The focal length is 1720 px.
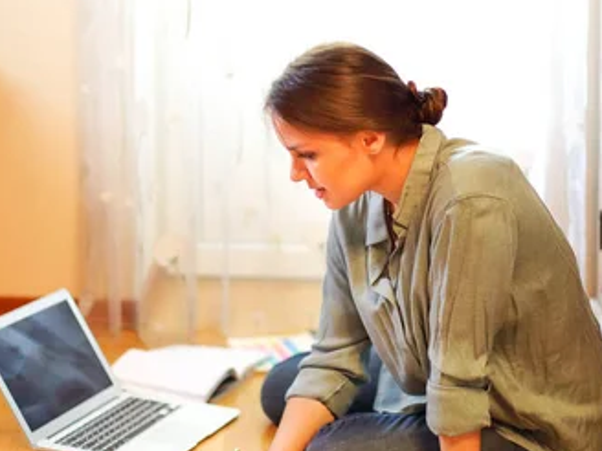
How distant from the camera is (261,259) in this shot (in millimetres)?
3515

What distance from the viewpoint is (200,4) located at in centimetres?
335

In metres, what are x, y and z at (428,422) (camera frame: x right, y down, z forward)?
(0.17, 0.27, 2.34)

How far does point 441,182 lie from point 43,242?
1402mm

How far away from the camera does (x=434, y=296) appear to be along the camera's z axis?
235cm

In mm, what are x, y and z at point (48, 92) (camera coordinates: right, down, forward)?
(-507, -267, 3476)

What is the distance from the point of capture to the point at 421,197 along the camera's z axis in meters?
2.39

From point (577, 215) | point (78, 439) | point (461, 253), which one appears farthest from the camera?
point (577, 215)

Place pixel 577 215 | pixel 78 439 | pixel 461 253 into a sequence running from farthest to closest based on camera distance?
pixel 577 215 → pixel 78 439 → pixel 461 253

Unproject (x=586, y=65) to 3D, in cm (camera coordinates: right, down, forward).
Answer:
(54, -31, 328)

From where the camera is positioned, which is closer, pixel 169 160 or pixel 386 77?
pixel 386 77

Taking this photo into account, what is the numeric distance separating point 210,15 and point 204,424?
0.87m

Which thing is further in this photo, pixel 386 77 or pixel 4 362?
pixel 4 362

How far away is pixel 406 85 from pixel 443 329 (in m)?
0.36

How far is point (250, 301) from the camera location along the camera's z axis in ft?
11.6

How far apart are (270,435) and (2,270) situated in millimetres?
918

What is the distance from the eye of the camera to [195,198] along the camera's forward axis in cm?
343

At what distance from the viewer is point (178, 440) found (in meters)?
2.84

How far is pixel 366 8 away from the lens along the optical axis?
11.0 ft

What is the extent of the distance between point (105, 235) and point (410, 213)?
4.01 feet

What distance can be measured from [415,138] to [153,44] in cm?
115

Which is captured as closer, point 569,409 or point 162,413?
point 569,409

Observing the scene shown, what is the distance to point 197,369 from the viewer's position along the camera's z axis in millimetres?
3184
